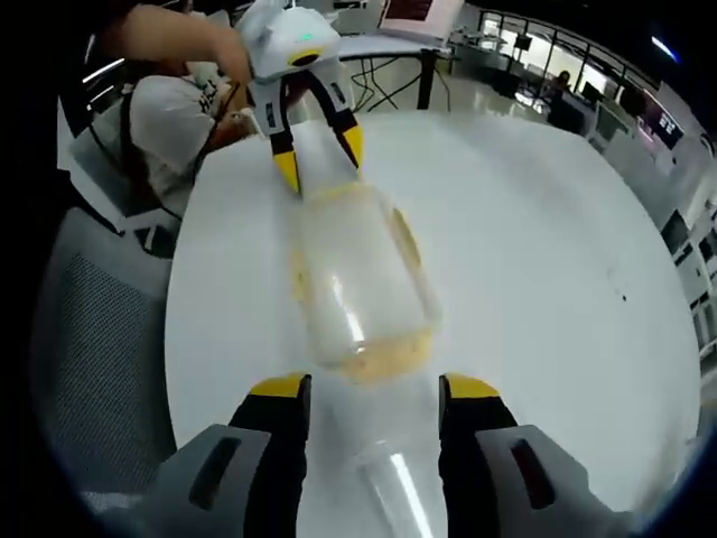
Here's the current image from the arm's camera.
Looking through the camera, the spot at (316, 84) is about 17.9 cm away.
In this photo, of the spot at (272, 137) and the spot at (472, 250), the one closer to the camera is the spot at (272, 137).
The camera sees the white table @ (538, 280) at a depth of 21.2 cm.
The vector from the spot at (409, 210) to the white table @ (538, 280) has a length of 16.7 cm.
